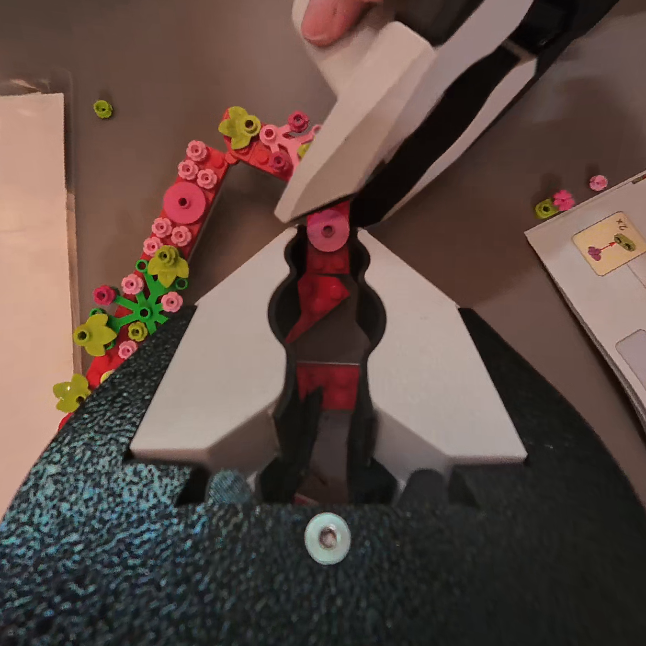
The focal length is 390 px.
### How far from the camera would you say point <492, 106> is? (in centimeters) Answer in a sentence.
The depth is 13.6 centimeters.

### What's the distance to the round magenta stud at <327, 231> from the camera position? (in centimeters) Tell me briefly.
13.9 centimeters or so.

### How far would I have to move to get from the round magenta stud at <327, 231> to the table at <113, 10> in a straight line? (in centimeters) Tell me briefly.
16.1 centimeters or so.

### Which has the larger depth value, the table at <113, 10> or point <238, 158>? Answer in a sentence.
The more distant is the table at <113, 10>.

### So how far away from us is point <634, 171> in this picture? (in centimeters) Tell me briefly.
18.7 centimeters, roughly.

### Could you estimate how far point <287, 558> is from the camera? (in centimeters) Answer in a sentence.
It's roughly 5.3 centimeters from the lens.

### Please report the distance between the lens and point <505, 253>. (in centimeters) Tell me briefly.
18.2 centimeters from the camera.

